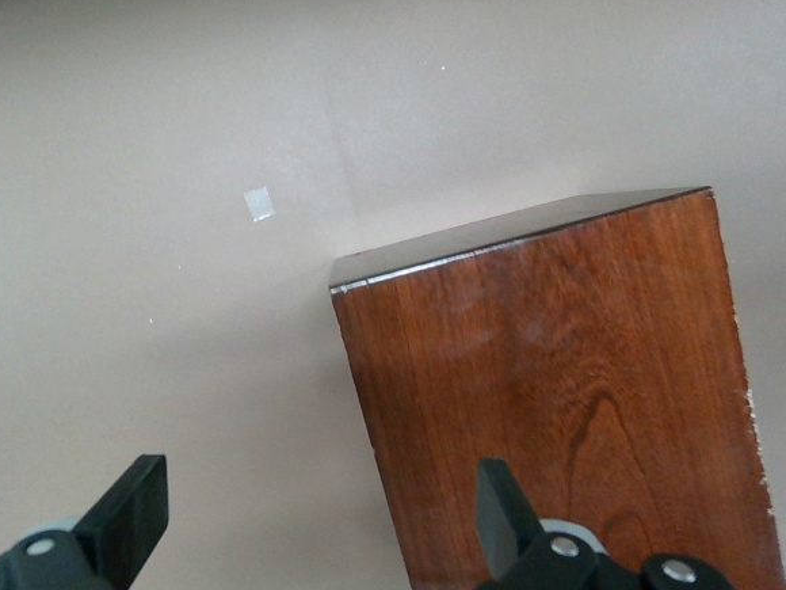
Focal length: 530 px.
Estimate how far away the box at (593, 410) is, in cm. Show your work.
Physical size ≈ 25.4 cm
Endpoints: (374, 451), (747, 382)
Apparent size = √((747 - 374)² + (451 - 382)²) = 379 px
Depth = focal length · physical size / apparent size = 530 · 25.4 / 379 = 35.5 cm
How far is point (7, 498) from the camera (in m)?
0.559
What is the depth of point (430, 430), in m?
0.343
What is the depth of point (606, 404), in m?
0.347
